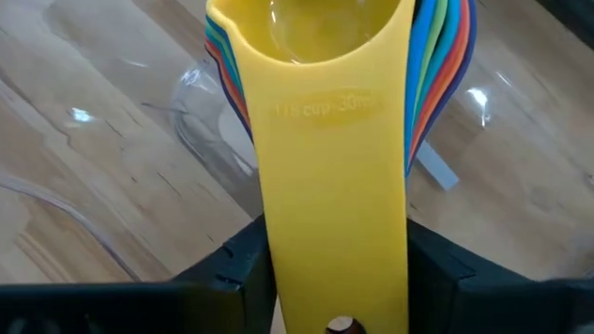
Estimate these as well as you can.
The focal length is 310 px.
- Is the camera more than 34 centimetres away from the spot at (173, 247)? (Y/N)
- N.
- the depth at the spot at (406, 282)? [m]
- 0.072 metres.
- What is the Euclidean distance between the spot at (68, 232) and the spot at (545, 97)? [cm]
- 28.3 centimetres.
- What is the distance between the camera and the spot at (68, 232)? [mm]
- 189 millimetres.
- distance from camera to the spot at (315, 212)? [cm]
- 7.1 centimetres.
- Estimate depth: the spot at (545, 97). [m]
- 0.152 metres.
